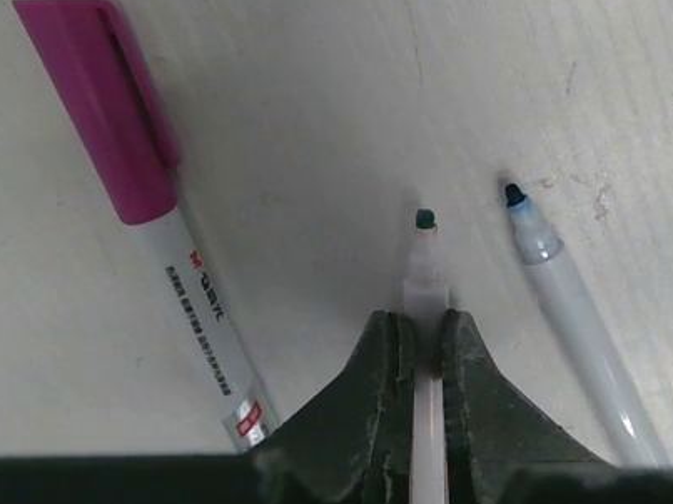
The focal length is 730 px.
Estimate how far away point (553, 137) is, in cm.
13.7
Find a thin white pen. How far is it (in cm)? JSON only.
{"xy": [565, 301], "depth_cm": 14.7}
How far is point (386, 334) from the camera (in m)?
0.123
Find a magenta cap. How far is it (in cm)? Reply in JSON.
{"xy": [79, 30], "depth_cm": 11.9}
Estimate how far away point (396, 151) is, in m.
0.138
